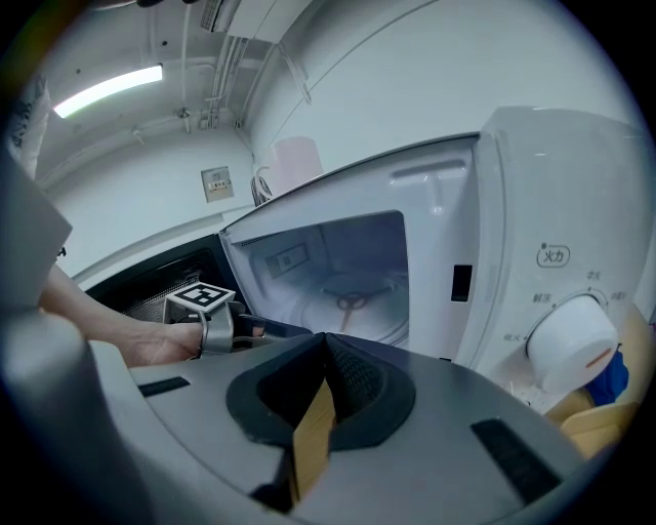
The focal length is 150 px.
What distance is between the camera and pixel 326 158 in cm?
110.3

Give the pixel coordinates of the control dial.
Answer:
[574,344]

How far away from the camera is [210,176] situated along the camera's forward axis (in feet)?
6.22

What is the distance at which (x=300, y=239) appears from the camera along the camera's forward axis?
402 millimetres

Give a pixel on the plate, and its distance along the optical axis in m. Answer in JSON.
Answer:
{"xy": [352, 298], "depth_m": 0.309}

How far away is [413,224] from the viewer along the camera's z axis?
76mm

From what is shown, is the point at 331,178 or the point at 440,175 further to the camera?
the point at 331,178

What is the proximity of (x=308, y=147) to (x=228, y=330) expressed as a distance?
0.25 m

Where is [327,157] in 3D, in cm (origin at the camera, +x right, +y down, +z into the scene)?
(0.1, -78.9, 109.1)

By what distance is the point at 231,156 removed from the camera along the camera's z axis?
201.4 cm

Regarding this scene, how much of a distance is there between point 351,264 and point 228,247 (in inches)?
12.03

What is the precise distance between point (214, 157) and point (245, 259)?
2.78m

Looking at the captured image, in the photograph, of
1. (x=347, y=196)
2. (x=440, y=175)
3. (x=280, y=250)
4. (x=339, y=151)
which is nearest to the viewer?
(x=440, y=175)

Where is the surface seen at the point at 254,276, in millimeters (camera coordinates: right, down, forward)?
(-146, 37, 294)

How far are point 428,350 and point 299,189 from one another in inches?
6.27

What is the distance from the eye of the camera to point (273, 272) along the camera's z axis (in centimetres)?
34.6

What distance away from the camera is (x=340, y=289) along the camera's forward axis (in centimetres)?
34.9

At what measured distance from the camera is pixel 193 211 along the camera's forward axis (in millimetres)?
1831
